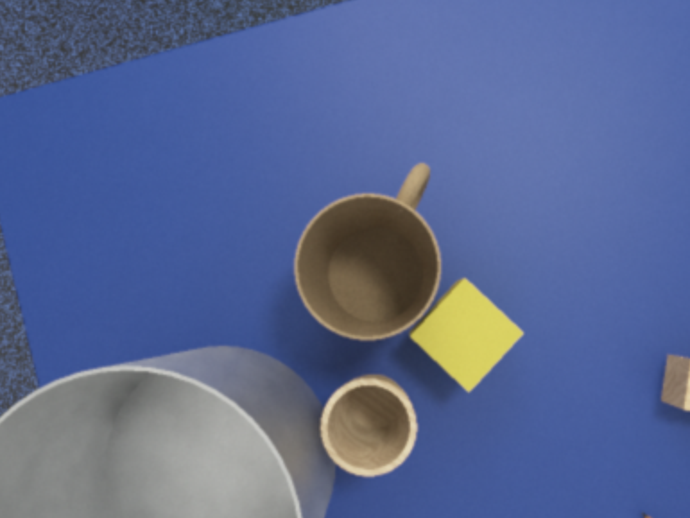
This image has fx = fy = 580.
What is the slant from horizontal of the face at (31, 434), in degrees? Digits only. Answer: 89
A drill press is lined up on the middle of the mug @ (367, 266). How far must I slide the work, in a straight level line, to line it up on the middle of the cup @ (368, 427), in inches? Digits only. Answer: 3.3
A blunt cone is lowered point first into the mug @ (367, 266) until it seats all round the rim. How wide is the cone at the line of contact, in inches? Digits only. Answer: 2.8
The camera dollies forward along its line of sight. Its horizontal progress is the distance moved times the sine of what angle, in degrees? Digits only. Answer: 7
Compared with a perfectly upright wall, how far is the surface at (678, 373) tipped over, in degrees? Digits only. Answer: 0
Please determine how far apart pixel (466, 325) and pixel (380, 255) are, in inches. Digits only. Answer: 3.2
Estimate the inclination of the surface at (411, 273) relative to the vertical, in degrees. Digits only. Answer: 89
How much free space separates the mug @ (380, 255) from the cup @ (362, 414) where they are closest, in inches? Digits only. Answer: 0.9
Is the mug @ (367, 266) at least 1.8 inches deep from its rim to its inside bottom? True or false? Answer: true
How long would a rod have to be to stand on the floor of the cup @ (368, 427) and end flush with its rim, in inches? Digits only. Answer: 2.8
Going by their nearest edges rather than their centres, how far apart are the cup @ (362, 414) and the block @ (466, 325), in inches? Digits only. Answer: 1.0
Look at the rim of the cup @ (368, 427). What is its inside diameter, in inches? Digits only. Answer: 1.7
